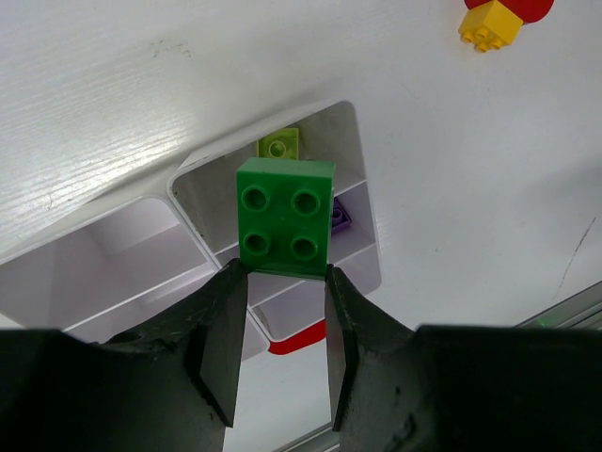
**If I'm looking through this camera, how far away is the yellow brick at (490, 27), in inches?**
about 11.1 in

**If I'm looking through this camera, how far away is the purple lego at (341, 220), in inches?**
about 10.8 in

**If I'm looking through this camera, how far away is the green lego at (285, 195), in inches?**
about 4.7 in

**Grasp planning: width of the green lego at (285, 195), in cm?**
about 3.1 cm

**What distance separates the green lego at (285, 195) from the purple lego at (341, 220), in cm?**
about 15.9 cm

